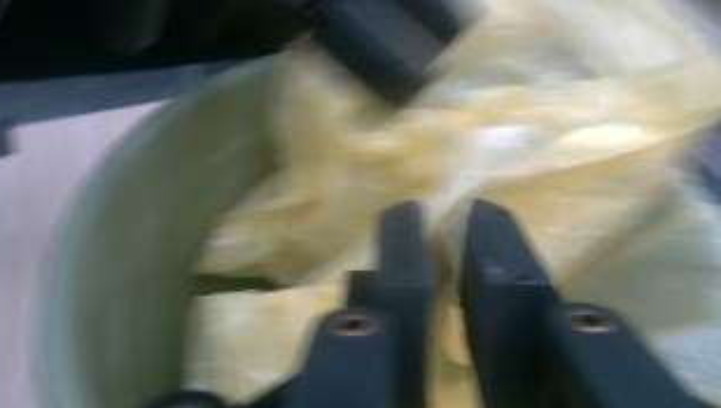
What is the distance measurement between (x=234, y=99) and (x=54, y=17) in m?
1.290

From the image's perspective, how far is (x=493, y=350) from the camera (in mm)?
76

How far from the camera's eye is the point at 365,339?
0.220 feet

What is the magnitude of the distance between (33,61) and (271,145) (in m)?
1.366

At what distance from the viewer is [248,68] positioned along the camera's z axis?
0.211 meters

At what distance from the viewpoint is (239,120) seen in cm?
21.2

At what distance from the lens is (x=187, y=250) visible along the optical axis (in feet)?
0.695

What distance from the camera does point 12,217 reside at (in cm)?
39.1

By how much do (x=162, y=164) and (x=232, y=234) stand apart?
46mm

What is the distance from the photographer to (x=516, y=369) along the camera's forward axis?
0.251ft

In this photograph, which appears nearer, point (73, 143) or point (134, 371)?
point (134, 371)

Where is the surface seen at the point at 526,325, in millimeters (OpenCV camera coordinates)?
(25, 18, 75)

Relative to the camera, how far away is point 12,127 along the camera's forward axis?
17.78 inches

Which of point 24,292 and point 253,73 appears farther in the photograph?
point 24,292

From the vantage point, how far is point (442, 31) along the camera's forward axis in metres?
0.170

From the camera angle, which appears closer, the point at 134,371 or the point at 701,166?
the point at 134,371

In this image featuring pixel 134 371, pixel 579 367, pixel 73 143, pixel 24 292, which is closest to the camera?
pixel 579 367

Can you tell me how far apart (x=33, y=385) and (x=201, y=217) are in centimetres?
19.3

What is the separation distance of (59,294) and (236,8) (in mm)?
94

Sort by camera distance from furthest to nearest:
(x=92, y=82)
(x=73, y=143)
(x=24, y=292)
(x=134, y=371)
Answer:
(x=92, y=82), (x=73, y=143), (x=24, y=292), (x=134, y=371)

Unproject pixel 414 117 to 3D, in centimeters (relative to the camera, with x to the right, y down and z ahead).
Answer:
(1.8, -2.9, 17.2)

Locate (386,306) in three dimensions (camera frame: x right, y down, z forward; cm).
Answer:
(0.4, 1.6, 7.7)

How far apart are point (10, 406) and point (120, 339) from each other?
19.5 cm
